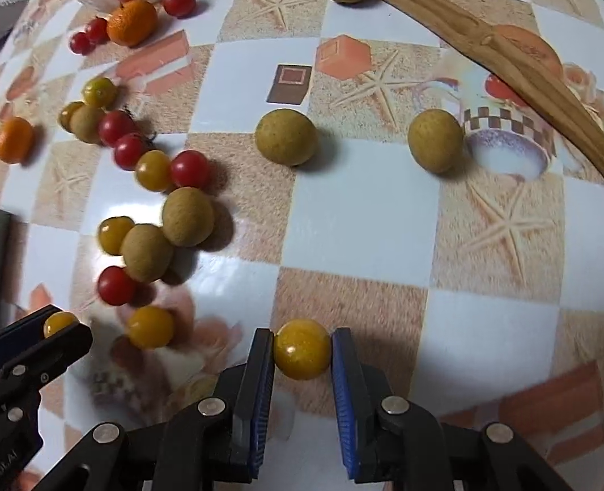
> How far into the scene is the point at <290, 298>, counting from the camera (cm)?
15 cm.
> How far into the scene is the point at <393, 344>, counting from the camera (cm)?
14 cm.
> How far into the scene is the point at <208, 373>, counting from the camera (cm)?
16 cm.
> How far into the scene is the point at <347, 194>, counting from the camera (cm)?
16 cm.
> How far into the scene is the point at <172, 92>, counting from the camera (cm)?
19 cm.
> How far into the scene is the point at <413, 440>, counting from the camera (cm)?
6 cm.
